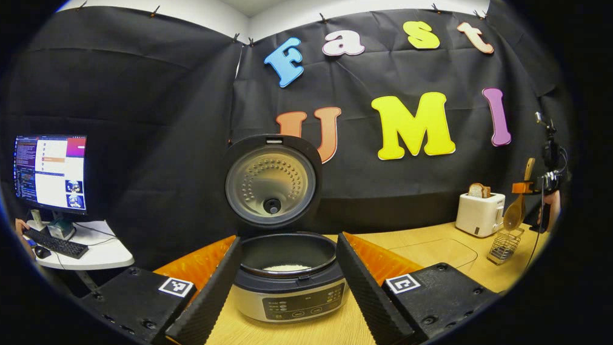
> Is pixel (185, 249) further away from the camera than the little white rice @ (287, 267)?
yep
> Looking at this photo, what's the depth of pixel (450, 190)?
23.9 inches.
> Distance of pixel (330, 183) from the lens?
31.5 inches, roughly.
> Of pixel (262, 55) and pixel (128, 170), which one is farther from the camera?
Pixel (262, 55) is further away.
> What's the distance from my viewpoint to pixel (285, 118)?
35.5 inches, roughly.
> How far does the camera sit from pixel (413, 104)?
I'd estimate 25.4 inches.
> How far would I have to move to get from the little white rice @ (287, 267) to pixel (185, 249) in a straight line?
Estimated: 27.3 inches.
